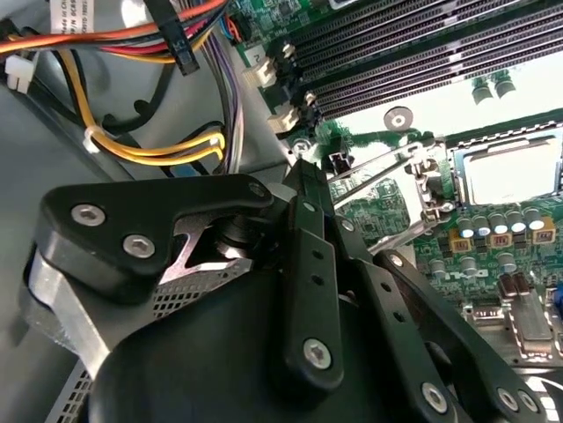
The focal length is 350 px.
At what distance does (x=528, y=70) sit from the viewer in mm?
121

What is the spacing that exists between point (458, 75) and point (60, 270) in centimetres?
13.2

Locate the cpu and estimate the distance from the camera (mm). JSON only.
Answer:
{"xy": [509, 173], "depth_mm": 142}

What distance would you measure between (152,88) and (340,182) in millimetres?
101

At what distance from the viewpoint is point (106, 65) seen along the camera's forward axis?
0.158 meters

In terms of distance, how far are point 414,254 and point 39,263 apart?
0.186m

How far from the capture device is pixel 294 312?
0.232 ft

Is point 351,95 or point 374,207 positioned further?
point 374,207

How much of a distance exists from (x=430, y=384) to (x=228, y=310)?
43 millimetres

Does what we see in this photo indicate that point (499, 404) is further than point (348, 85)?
No

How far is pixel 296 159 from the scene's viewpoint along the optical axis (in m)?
0.169

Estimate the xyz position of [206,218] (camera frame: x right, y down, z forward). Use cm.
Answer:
(-2.1, 0.2, 9.8)

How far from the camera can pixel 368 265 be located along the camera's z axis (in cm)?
10.1

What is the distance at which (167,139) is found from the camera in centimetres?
18.5

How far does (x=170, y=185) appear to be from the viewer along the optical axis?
96mm

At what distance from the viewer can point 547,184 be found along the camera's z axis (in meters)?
0.145

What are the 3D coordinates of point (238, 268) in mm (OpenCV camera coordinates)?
(-13, 19, 110)

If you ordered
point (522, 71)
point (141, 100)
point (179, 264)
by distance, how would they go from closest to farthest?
1. point (179, 264)
2. point (522, 71)
3. point (141, 100)
